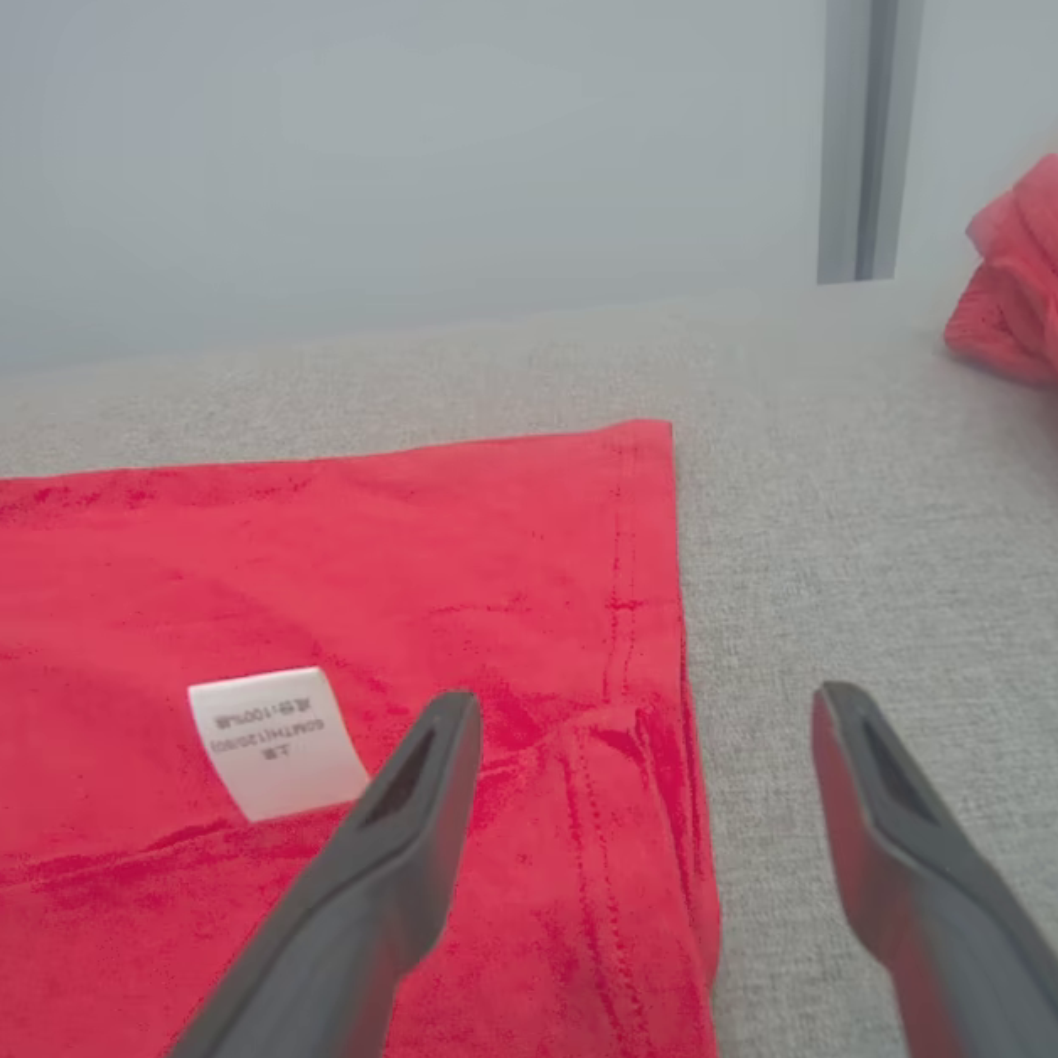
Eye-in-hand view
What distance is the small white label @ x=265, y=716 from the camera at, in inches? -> 5.9 in.
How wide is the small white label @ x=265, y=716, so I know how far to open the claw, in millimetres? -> 25 mm.
